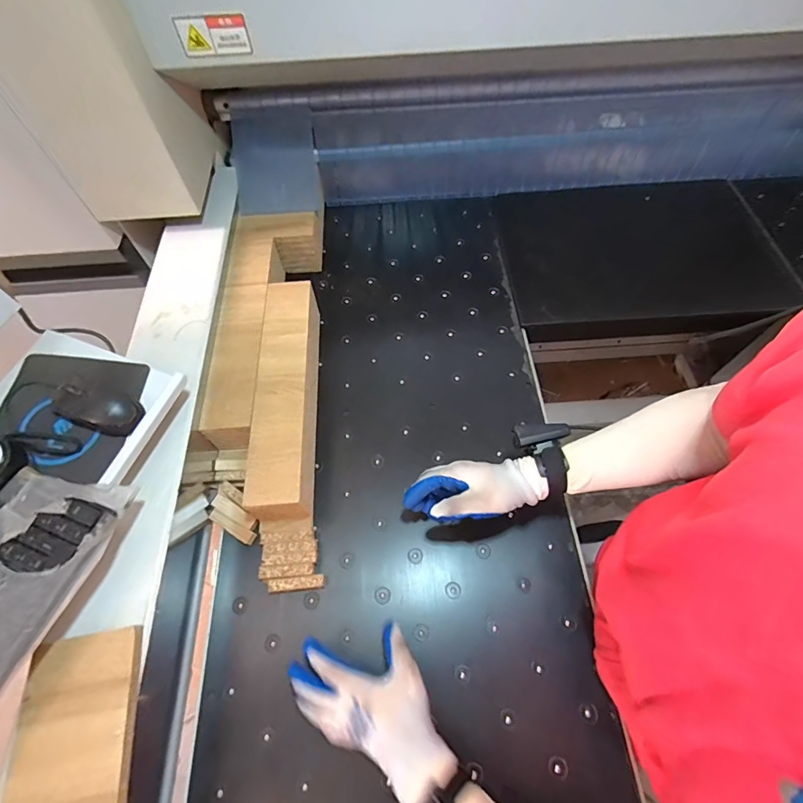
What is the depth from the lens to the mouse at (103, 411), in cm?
53.1
